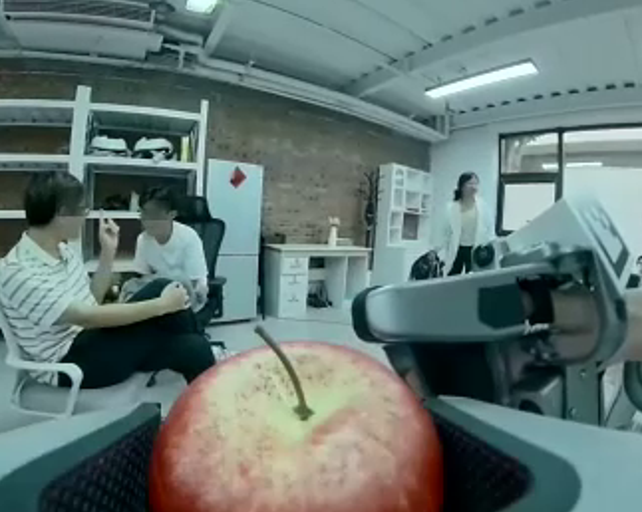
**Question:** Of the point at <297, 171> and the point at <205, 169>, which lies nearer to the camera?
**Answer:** point at <205, 169>

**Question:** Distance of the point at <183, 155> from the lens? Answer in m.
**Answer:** 2.35

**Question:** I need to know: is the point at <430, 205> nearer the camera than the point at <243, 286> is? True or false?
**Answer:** False.

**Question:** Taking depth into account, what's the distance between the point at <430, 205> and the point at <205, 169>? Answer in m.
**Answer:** 3.73

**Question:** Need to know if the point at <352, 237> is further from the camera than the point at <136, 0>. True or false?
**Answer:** True.

